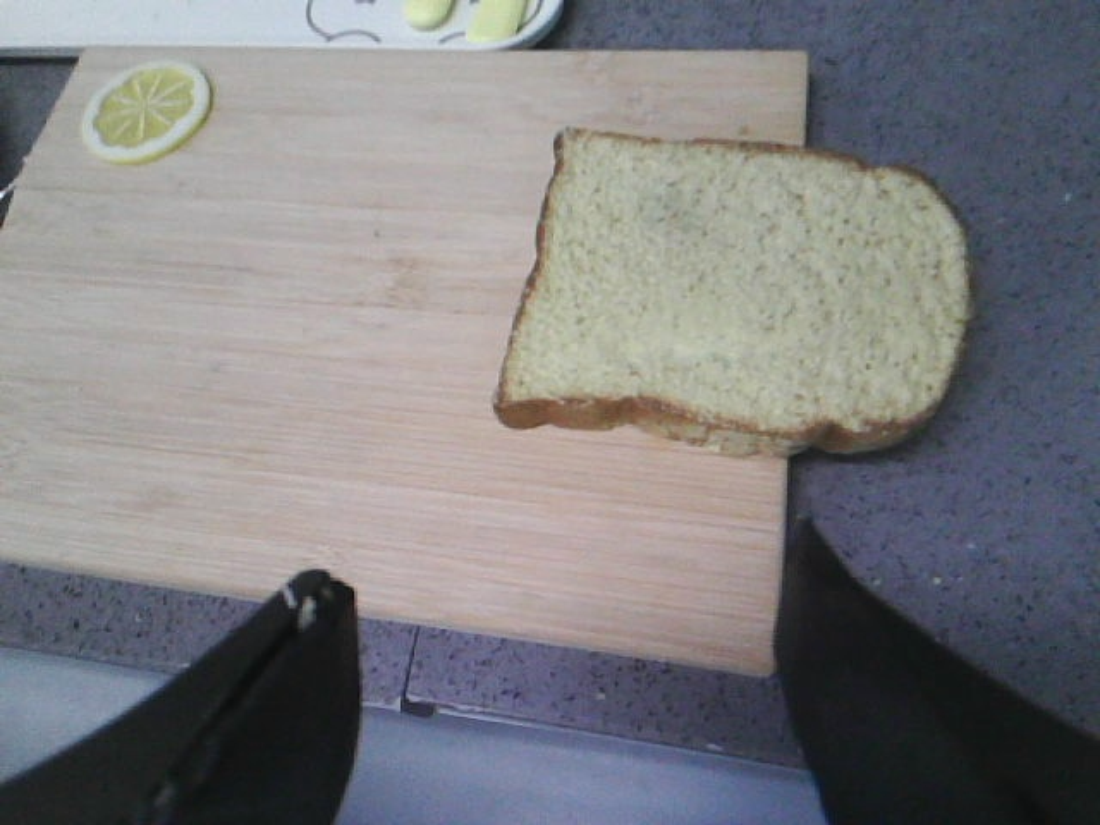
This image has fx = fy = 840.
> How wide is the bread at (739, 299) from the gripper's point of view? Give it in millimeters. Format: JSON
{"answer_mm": 137}
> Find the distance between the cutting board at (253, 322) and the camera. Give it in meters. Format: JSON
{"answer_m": 0.319}
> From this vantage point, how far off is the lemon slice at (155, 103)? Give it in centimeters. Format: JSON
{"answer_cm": 37.0}
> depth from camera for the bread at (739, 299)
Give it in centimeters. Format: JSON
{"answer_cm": 27.3}
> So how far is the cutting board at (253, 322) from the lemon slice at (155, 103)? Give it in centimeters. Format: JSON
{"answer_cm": 12.6}
